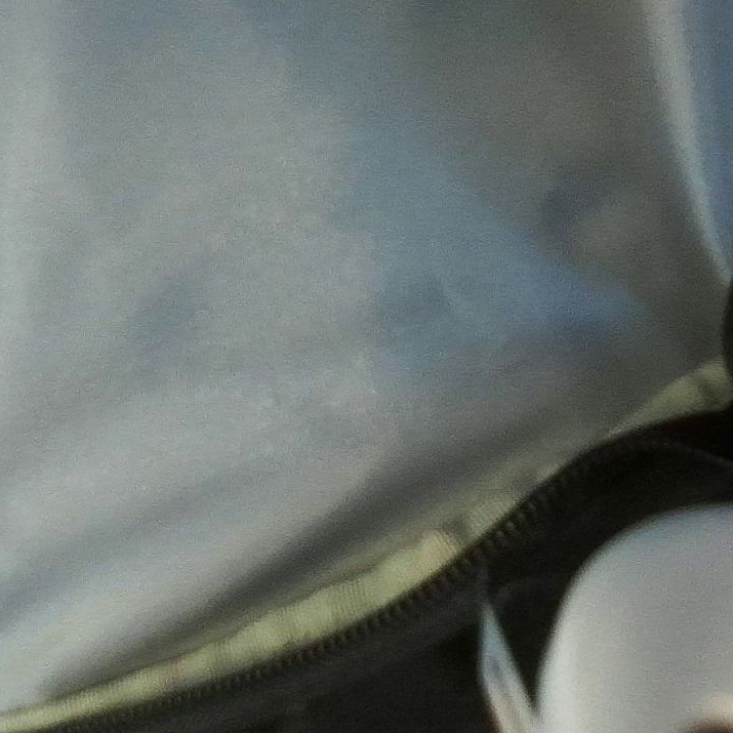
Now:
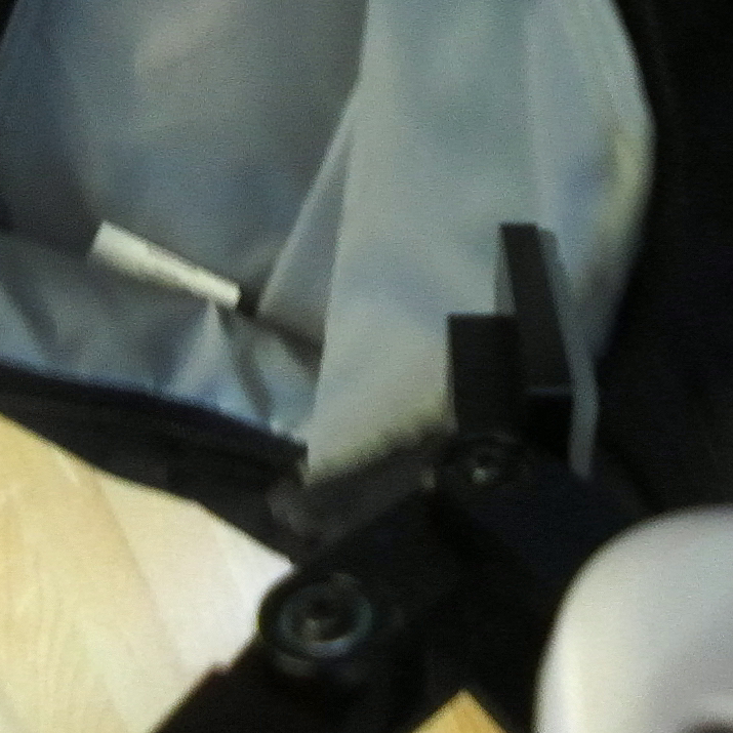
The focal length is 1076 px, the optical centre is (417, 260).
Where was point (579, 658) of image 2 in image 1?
on the gripper
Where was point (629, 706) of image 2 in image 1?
on the gripper
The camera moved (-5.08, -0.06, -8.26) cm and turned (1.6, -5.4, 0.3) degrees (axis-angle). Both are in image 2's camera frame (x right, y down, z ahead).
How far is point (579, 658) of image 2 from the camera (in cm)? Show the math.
Same point in image 1: it moves with the camera, so can't triangulate
Estimated depth ~ 8.0 cm
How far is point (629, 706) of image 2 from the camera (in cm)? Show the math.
Same point in image 1: it moves with the camera, so can't triangulate
Estimated depth ~ 7.3 cm
